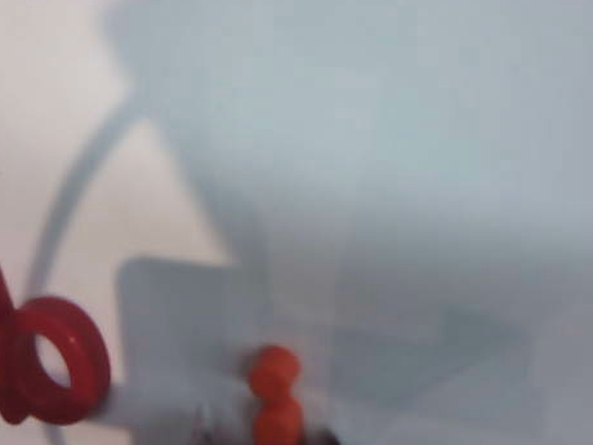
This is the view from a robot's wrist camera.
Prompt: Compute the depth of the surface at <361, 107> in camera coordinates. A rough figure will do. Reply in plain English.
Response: Depth: 8 cm.

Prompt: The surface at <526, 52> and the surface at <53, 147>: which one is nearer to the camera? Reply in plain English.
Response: Pretty sure it's the surface at <526, 52>.

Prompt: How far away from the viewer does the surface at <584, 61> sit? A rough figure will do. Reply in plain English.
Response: Around 7 cm.

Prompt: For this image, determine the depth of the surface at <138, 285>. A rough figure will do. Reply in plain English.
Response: I'd estimate 10 cm.

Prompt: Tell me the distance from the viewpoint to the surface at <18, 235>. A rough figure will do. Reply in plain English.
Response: Roughly 10 cm from the viewpoint.

